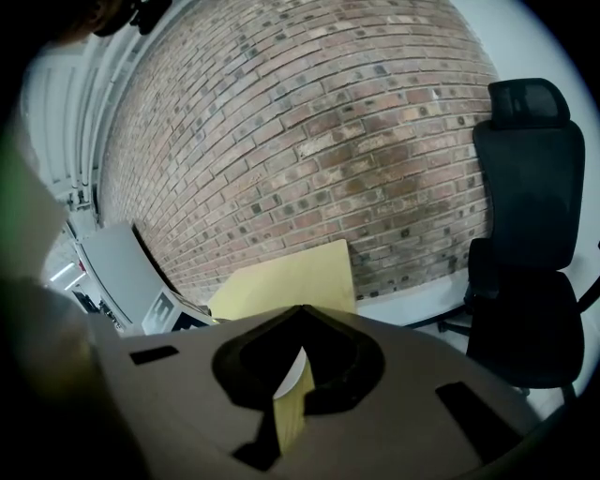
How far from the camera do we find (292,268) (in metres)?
0.506

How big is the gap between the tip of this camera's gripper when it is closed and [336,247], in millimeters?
425

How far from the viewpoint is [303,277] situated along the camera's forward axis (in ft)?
1.396

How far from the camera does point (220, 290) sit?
0.586m

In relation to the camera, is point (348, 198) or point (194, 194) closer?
point (348, 198)

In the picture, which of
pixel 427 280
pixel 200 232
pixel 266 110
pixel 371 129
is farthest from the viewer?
pixel 200 232

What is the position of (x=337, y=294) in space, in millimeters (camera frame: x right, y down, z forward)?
(83, 137, 305)

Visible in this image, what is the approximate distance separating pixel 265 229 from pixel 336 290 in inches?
15.84

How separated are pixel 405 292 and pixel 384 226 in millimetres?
396

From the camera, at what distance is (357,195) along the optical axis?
46.9 cm

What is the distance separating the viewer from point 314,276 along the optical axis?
16.08 inches

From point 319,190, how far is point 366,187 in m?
0.166

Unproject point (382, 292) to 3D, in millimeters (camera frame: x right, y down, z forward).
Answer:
(419, 294, 633)

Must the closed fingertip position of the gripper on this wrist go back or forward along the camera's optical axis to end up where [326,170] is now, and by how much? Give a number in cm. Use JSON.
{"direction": "forward", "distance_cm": 34.7}

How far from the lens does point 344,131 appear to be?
38.6 centimetres

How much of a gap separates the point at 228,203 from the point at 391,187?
0.662m

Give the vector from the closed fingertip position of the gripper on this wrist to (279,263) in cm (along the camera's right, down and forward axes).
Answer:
(-8.3, 6.7, 47.9)

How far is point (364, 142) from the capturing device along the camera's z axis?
390mm

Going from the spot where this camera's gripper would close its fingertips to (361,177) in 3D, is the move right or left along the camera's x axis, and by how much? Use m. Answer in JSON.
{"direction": "right", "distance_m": 0.213}

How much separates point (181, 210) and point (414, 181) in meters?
1.119

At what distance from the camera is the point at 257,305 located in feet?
1.282

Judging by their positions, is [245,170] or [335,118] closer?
[335,118]

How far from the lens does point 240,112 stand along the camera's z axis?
405mm

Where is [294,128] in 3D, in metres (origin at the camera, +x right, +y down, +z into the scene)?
(-0.021, -0.362, 0.411)

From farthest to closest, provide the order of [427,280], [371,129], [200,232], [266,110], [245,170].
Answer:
1. [200,232]
2. [427,280]
3. [245,170]
4. [266,110]
5. [371,129]

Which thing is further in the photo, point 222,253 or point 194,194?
point 222,253

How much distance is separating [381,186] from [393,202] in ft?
0.249
